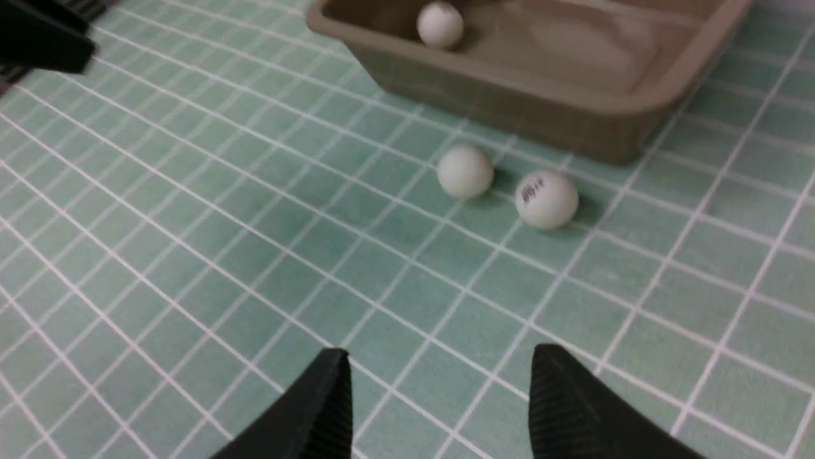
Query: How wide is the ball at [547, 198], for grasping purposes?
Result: 41 mm.
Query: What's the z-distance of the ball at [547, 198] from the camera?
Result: 375 mm.
